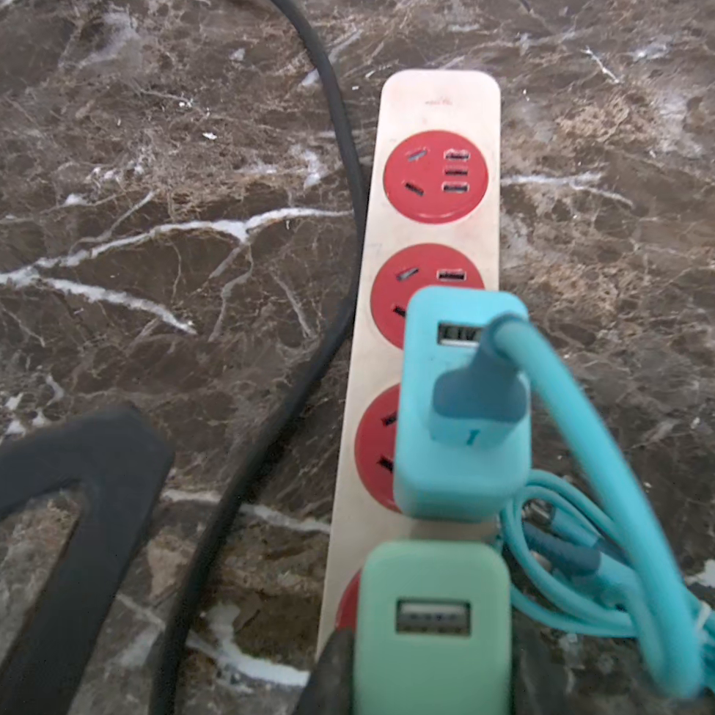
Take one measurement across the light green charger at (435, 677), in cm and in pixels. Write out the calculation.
Actual size ~ 2.5 cm
Opposite edges: (353, 677), (510, 677)
Size in the image = 510 - 353 = 157 px
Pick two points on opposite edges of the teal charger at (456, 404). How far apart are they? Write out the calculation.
Actual size ~ 2.4 cm
Opposite edges: (399, 401), (530, 408)
Size in the image = sqrt((530 - 399)**2 + (408 - 401)**2) = 131 px
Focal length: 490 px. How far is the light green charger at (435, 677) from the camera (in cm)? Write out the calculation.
Depth = focal length * actual size / size in the image = 490 * 2.5 / 157 = 7.8 cm
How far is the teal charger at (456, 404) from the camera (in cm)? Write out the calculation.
Depth = focal length * actual size / size in the image = 490 * 2.4 / 131 = 9.0 cm
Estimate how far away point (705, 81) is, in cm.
21.2
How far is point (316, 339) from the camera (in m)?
0.192
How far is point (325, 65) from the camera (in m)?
0.241
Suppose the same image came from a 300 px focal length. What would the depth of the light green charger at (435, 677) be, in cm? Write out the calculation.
Depth = focal length * actual size / size in the image = 300 * 2.5 / 157 = 4.8 cm
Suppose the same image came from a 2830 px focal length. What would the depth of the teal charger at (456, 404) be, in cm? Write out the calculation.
Depth = focal length * actual size / size in the image = 2830 * 2.4 / 131 = 51.8 cm
